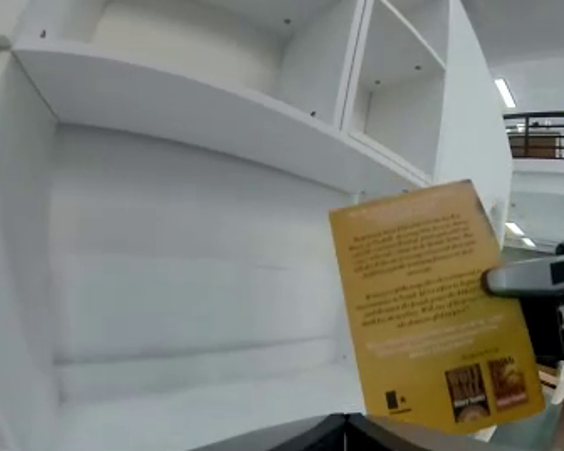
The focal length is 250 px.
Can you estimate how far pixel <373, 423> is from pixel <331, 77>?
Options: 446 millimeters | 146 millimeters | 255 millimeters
446 millimeters
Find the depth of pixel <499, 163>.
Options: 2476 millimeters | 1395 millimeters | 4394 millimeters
1395 millimeters
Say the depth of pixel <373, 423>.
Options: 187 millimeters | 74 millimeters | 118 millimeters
74 millimeters
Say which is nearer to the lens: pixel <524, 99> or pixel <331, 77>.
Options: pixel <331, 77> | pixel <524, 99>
pixel <331, 77>
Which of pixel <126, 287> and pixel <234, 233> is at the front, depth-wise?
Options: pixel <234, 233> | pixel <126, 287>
pixel <126, 287>
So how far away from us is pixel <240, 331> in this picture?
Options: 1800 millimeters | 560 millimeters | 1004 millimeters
560 millimeters
